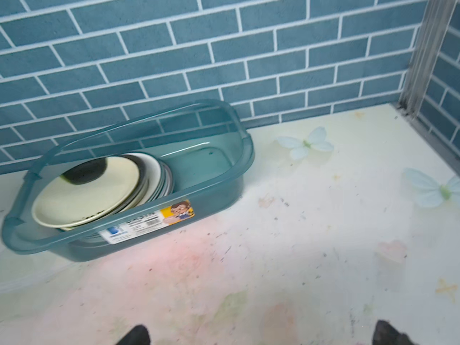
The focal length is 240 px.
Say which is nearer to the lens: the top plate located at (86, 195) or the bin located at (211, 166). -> The top plate
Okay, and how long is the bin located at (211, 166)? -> 14.5in
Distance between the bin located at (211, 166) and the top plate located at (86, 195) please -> 8.7in
